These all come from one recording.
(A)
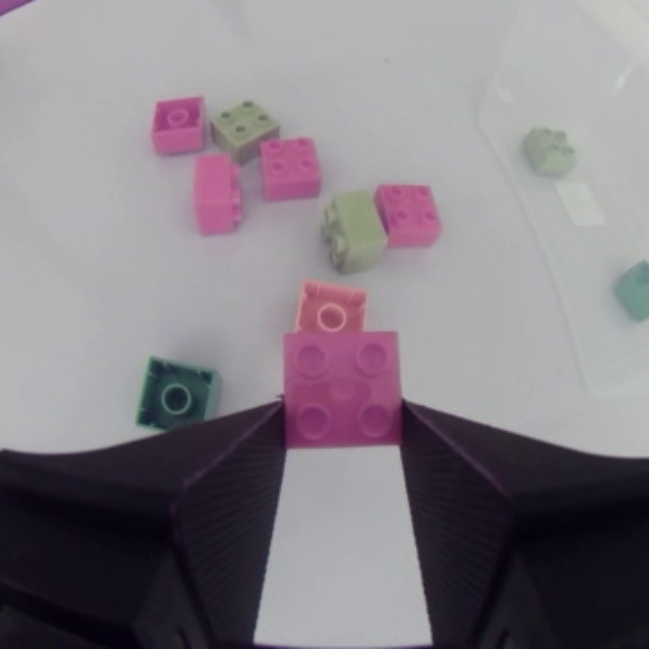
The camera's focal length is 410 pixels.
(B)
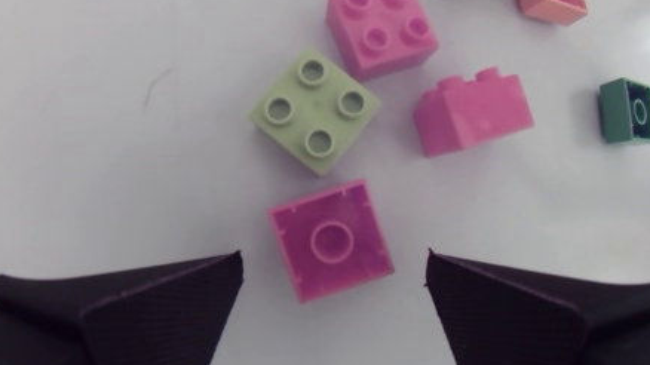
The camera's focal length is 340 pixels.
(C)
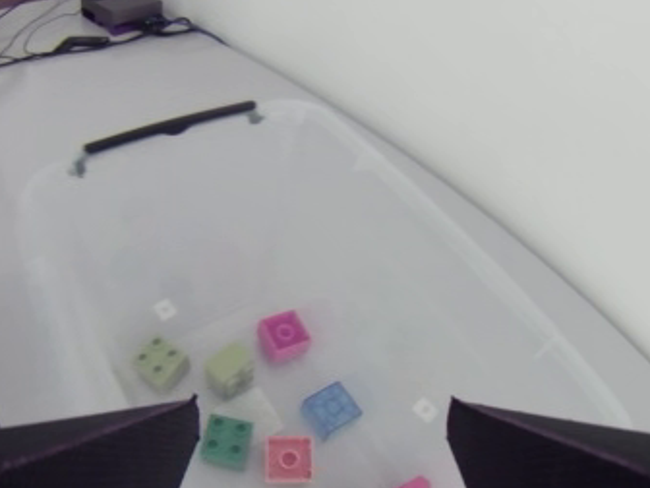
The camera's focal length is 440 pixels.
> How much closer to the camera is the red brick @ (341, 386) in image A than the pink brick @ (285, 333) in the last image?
0.244 metres
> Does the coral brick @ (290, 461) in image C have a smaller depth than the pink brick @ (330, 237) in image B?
no
